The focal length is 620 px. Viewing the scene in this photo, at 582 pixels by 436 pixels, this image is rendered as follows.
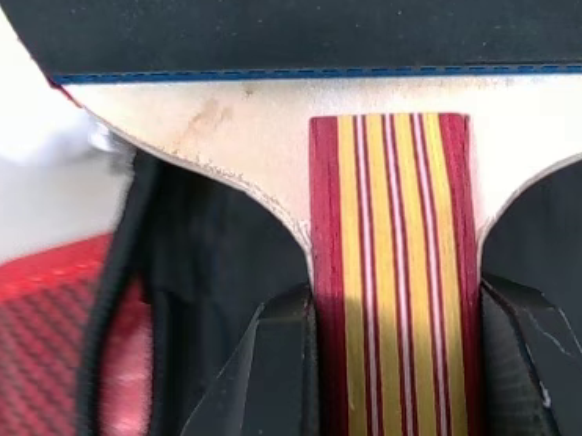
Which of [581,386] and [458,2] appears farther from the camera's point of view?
[458,2]

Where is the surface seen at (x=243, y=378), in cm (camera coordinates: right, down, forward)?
(-0.5, 1.8, 6.9)

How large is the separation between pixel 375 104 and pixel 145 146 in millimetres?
38

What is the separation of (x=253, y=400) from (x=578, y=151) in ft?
0.23

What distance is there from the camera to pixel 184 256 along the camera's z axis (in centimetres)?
16.3

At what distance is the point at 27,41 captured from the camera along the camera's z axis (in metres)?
0.10

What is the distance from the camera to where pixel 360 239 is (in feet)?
0.29

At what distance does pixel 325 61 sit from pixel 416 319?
0.151 feet

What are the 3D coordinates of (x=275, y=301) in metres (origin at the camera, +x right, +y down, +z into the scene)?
(-0.002, 0.012, 0.085)

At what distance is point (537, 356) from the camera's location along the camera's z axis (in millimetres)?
67

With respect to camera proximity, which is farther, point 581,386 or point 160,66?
point 160,66

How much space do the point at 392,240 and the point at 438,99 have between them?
2.9 centimetres

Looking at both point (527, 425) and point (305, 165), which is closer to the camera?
point (527, 425)

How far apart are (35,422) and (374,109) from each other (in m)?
0.12

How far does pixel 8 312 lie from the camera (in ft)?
0.56

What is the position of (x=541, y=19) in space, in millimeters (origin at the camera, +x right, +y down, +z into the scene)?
(43, -34, 104)

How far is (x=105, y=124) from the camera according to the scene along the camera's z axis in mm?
104

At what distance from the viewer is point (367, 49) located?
10.4 centimetres

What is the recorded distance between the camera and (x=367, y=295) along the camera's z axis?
0.09 m

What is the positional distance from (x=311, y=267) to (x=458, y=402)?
28 mm

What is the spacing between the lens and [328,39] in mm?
104
